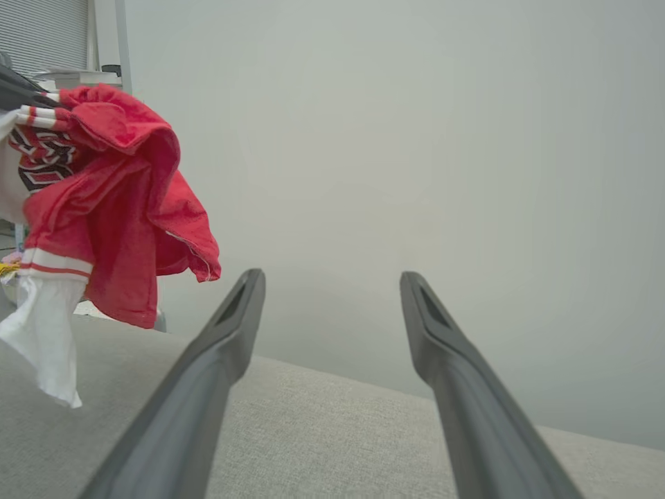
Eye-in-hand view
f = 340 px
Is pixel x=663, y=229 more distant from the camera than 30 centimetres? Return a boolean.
true
